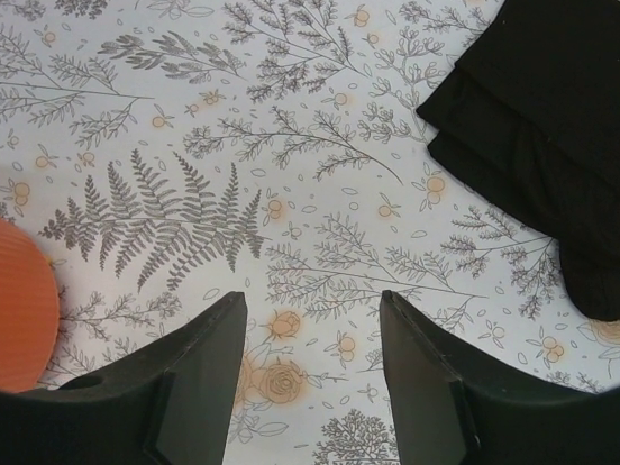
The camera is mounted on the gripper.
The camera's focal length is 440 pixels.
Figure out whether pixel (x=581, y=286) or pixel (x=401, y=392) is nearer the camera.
pixel (x=401, y=392)
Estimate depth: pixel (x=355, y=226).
31.4 cm
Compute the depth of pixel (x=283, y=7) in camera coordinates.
33.9 cm
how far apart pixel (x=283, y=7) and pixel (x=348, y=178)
14.2 cm
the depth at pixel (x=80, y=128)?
32.4 cm
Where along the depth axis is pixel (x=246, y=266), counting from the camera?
30.9 cm
